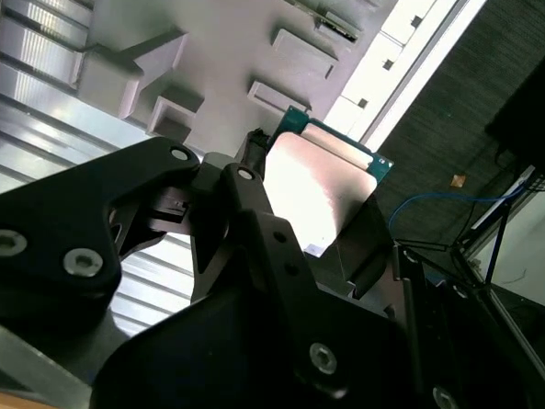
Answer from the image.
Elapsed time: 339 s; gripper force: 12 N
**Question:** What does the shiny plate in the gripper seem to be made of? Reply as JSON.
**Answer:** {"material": "metal"}

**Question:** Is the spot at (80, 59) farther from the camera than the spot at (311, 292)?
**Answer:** Yes.

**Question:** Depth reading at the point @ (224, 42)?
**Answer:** 31.1 centimetres.

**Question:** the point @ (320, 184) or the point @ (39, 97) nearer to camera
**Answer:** The point @ (320, 184).

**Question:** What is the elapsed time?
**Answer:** The elapsed time is 339 s.

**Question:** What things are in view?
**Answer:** A black gripper, a green-edged part with a shiny metal plate, a grey panel with raised blocks, ridged silvery metal, a blue cable and a dark floor.

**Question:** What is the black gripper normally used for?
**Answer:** Grasping and holding objects

